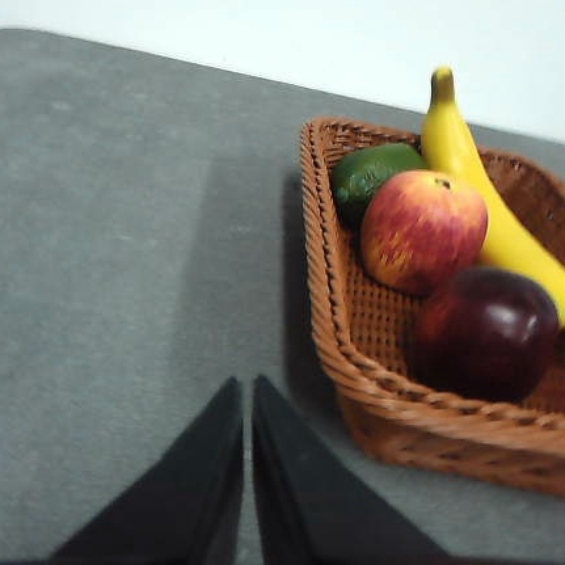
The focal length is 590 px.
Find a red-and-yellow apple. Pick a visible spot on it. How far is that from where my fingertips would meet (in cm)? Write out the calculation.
Where the fingertips would meet: at (253, 394), depth ≈ 12.3 cm
Red-and-yellow apple: at (426, 218), depth ≈ 32.7 cm
Forward = object depth − fingertip depth = 32.7 − 12.3 = 20.4 cm
Right of the fingertips ≈ 9.7 cm
Down from the fingertips ≈ -4.8 cm
Total distance = √(forward² + right² + down²) = √(20.4² + 9.7² + (-4.8)²) = 23.1 cm
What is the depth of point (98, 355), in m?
0.28
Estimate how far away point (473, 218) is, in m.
0.33
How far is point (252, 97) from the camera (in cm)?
64.6
